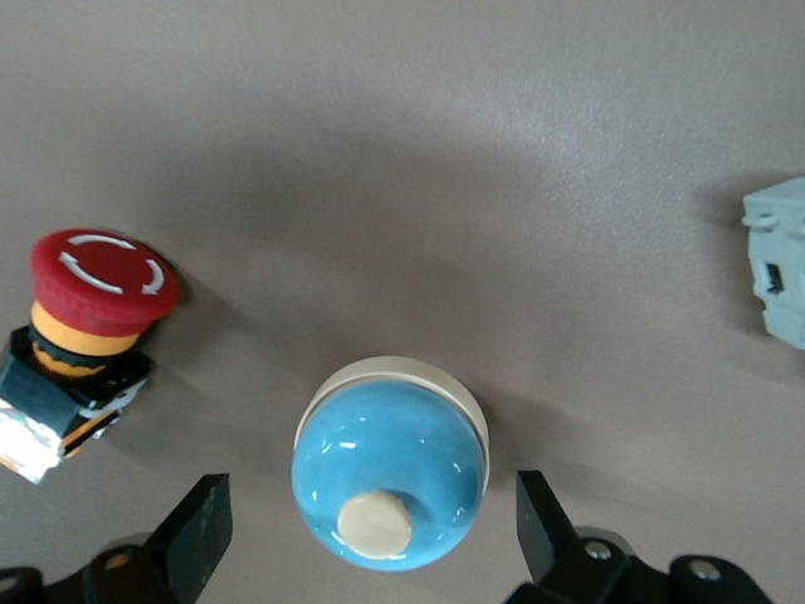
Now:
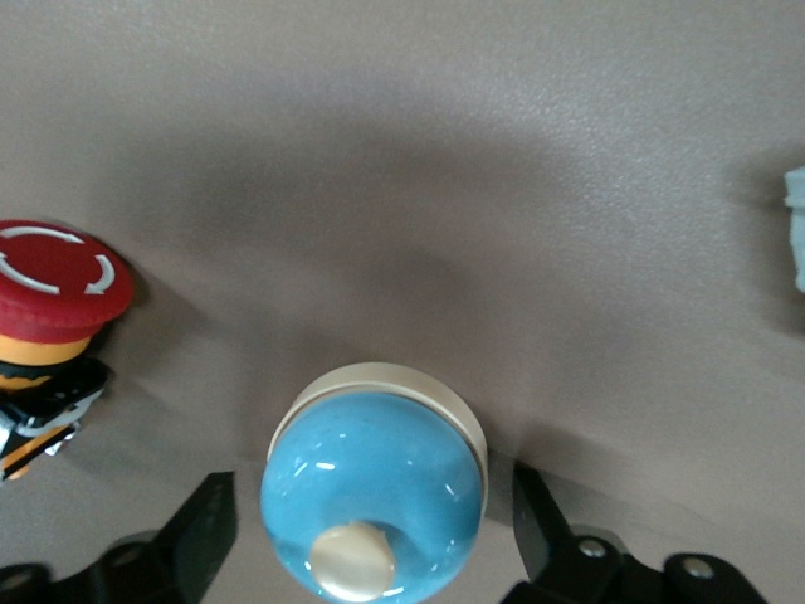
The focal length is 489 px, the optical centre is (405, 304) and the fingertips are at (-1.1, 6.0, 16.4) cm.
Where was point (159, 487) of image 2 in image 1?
[191, 467]
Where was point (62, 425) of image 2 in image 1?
[112, 410]
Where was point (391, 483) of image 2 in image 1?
[406, 458]
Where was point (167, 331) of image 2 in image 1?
[205, 328]
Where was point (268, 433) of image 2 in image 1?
[295, 418]
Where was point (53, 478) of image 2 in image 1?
[97, 459]
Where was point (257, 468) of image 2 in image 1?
[282, 451]
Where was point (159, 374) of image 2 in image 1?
[195, 366]
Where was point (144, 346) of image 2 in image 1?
[183, 341]
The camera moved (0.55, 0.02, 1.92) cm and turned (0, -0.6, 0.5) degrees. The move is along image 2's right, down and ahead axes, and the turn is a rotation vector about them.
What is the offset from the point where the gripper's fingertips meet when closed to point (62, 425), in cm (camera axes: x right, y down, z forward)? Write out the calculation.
Same point in image 1: (112, 410)
Lens distortion: small
Without the rotation = (112, 410) rotated by (0, 0.6, -0.5) degrees = (120, 412)
Disparity in x = 120 - 62 = 58 px
Pixels from centre = 120 - 405 = -285 px
Depth = (focal length * move right - pixels from centre * move ahead) / disparity = (489 * 0.55 - (-285) * 1.92) / 58 = (268.95 - (-547.2)) / 58 = 816.15 / 58 = 14.1 cm
Right of the camera ~ -10.0 cm
Down from the camera ~ 3.6 cm
Offset = (right, down, depth) - fingertips = (-10.0, 3.6, 14.1) - (-1.1, 6.0, 16.4) = (-8.9, -2.4, -2.3) cm
Between the fingers? no
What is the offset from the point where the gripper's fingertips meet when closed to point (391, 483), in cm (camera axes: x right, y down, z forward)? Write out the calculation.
Same point in image 1: (406, 458)
Lens distortion: small
Without the rotation = (406, 458) rotated by (0, 0.6, -0.5) degrees = (412, 458)
Disparity in y = 458 - 483 = -25 px
Pixels from centre = 458 - 304 = 154 px
Depth = (focal length * move down - pixels from centre * move ahead) / disparity = (489 * 0.02 - 154 * 1.92) / (-25) = (9.78 - 295.68) / (-25) = -285.9 / (-25) = 11.4 cm
Right of the camera = (x - centre x) * depth / focal length = (391 - 405) * 11.4 / 489 = -0.3 cm
Down from the camera = (y - centre y) * depth / focal length = (483 - 304) * 11.4 / 489 = 4.2 cm
Offset = (right, down, depth) - fingertips = (-0.3, 4.2, 11.4) - (-1.1, 6.0, 16.4) = (0.8, -1.8, -5.0) cm
Between the fingers? no
